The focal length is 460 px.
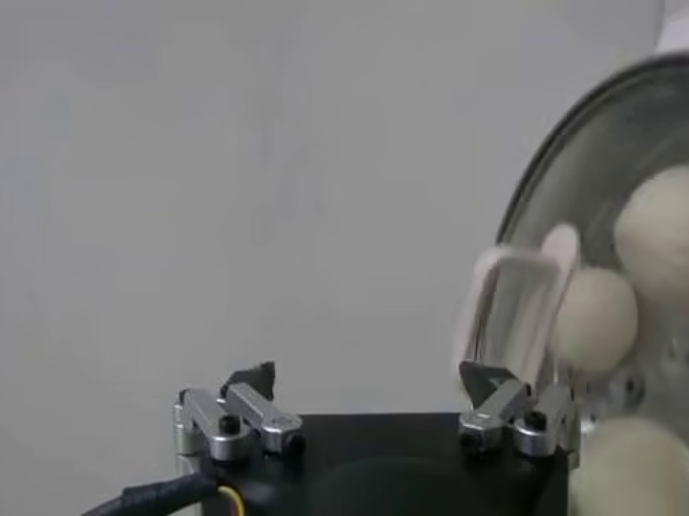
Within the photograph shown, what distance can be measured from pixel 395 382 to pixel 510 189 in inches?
11.18

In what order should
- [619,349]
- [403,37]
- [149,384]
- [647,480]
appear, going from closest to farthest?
[647,480]
[619,349]
[403,37]
[149,384]

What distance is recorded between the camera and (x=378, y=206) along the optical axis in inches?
22.94

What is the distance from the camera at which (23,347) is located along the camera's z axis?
1.909 feet

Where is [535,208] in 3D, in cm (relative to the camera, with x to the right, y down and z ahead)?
(15.1, -3.9, 36.7)

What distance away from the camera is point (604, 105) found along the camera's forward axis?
0.29 m

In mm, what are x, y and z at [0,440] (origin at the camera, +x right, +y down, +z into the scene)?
(-451, 240, 593)

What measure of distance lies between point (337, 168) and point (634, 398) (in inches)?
15.52

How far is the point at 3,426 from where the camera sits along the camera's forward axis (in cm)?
59.1

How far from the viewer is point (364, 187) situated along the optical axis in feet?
1.90

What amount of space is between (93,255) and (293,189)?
0.27 metres

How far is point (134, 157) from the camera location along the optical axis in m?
0.56

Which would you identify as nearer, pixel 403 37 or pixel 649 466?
pixel 649 466

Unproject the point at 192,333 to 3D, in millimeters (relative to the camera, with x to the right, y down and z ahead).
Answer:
(-195, 97, 592)

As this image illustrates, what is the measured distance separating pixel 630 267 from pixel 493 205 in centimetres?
31.1

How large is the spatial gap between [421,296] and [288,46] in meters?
0.34

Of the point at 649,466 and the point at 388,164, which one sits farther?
the point at 388,164

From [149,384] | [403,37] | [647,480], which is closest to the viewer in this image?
[647,480]

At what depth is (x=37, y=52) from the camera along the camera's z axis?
0.54m

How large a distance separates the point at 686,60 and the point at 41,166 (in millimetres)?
633

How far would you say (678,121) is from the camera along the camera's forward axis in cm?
27.8

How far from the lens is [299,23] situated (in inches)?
21.20
